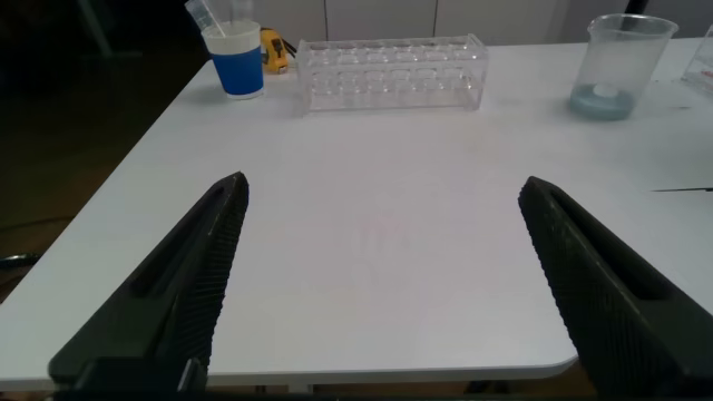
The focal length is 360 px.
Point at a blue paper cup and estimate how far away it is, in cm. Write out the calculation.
Location: (234, 49)
Edge pixels: (215, 67), (260, 52)
Apparent span = √((260 − 215)² + (67 − 52)²) = 47 px
True span ≈ 6.4 cm
Depth = focal length × true span ÷ apparent span = 360 × 6.4 ÷ 47 = 49.0 cm
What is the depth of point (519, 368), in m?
0.220
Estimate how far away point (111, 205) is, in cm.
35.4
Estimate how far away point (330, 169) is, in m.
0.384
